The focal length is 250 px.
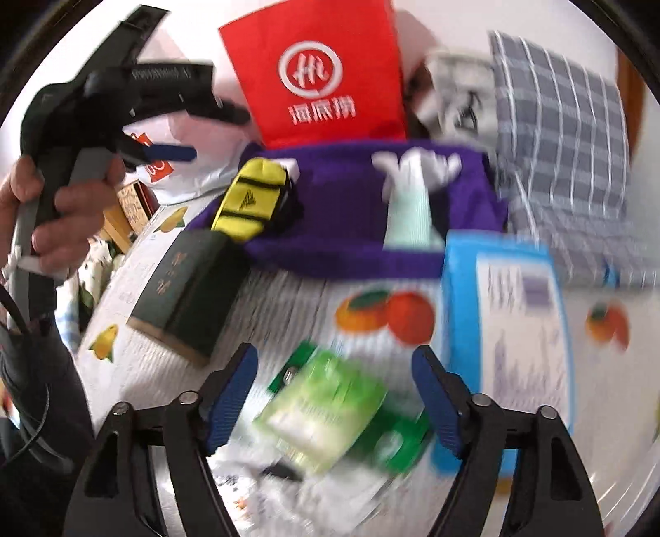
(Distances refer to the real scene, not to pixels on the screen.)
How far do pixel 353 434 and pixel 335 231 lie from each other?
0.20 m

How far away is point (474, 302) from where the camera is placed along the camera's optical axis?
13.6 cm

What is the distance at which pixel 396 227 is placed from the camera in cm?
22.4

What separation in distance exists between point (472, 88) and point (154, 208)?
0.91m

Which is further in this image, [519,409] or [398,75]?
[398,75]

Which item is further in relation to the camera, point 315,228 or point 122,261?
point 122,261

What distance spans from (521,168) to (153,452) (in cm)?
50.5

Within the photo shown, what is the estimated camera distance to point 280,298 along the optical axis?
23.7 cm

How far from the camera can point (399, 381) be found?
6.86 inches

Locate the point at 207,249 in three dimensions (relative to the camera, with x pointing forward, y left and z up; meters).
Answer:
(0.209, 0.116, 0.028)

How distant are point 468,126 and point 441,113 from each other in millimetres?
44

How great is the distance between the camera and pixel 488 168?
0.24 metres

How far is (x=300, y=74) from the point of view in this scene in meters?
0.25

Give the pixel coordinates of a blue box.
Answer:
(507, 330)

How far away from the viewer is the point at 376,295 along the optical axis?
22.0 cm

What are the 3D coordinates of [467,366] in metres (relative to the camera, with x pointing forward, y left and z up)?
(0.117, -0.070, -0.046)

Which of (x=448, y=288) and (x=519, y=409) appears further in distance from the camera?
(x=448, y=288)

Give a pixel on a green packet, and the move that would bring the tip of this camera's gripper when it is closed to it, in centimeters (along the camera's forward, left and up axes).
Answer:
(330, 408), offset (1.0, 0.4, -4.0)

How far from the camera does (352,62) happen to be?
0.23 metres
